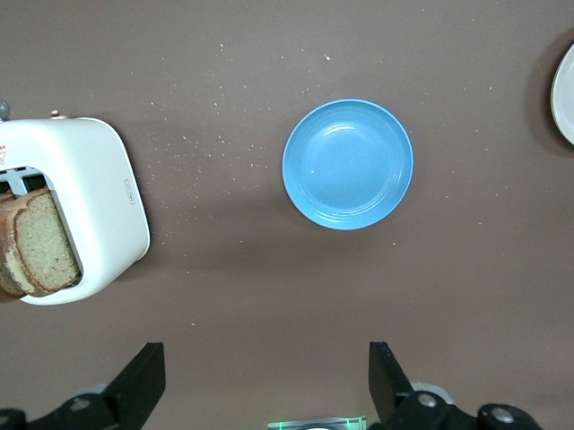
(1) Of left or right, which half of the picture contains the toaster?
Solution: left
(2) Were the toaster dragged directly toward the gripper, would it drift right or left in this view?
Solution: right
